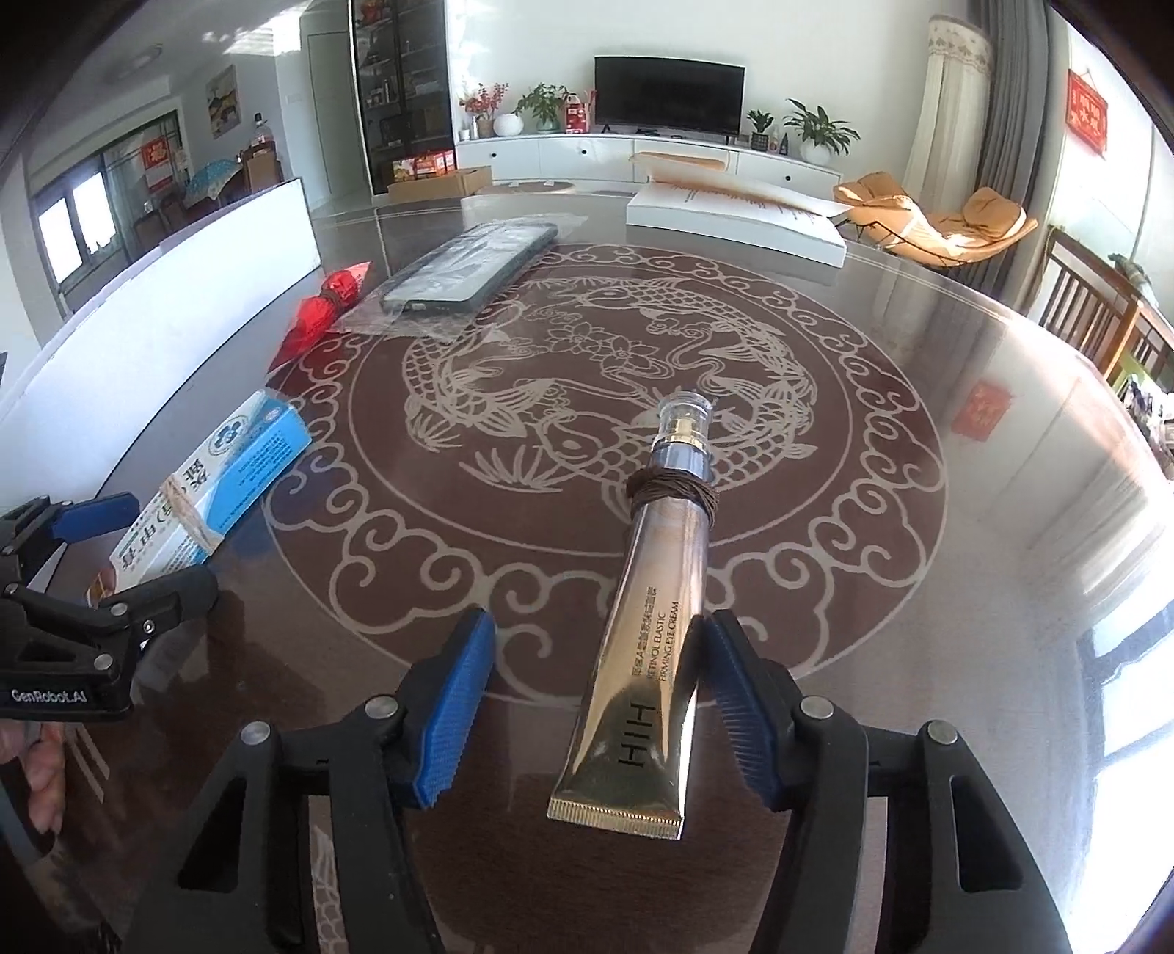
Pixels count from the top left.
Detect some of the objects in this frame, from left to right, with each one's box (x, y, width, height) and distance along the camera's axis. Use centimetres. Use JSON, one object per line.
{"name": "red wrapped candy", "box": [269, 262, 101, 109], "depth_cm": 24.7}
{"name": "cardboard box", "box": [376, 167, 116, 37], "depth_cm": 216.4}
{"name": "white tv cabinet", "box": [456, 134, 385, 65], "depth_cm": 216.0}
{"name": "white vase", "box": [493, 112, 31, 24], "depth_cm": 209.7}
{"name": "gold cosmetic tube", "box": [547, 393, 165, 446], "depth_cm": 7.8}
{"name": "white box", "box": [627, 183, 219, 84], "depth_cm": 31.3}
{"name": "white vase", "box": [800, 140, 32, 27], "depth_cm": 177.2}

